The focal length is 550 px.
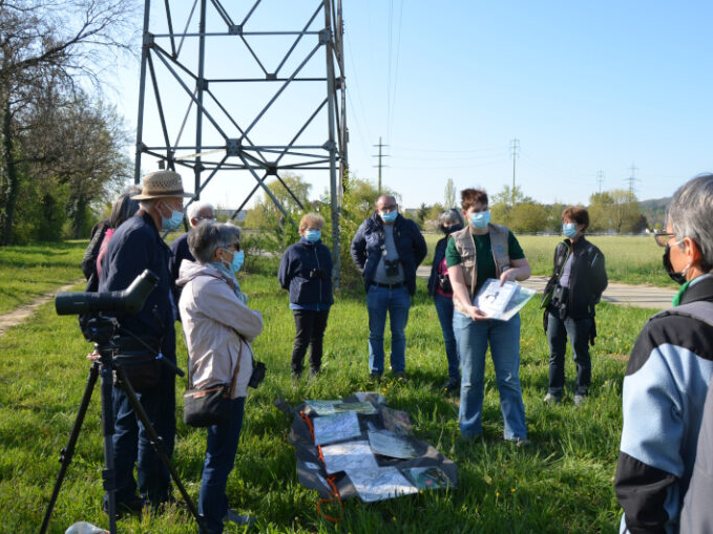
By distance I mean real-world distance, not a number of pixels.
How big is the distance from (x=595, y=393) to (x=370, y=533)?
320 centimetres

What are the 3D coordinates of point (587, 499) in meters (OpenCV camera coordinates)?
(1.41, 1.42, 3.35)

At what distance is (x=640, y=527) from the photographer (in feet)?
5.00

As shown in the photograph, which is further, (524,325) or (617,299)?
(617,299)

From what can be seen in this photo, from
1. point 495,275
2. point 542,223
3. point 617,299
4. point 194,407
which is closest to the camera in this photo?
point 194,407

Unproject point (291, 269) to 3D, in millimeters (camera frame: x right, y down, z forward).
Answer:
(-672, 22, 5762)

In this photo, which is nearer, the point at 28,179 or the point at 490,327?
the point at 490,327

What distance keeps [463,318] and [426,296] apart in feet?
26.2

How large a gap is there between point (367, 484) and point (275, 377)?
248 cm

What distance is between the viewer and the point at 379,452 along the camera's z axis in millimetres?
3720

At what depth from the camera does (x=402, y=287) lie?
235 inches

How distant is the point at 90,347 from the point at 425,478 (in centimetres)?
579

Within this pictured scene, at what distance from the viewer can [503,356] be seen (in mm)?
4117

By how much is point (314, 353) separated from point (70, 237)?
1856 inches

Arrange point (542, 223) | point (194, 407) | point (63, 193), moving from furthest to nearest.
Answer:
point (542, 223), point (63, 193), point (194, 407)

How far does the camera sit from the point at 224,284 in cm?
296

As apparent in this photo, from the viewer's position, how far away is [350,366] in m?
6.11

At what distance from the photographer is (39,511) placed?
3187 millimetres

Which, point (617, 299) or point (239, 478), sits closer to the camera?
point (239, 478)

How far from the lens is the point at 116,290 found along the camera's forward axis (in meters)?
3.00

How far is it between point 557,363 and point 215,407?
137 inches

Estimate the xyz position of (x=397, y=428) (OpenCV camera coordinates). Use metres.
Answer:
(0.32, 1.26, 4.31)

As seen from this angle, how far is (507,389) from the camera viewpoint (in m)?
4.09
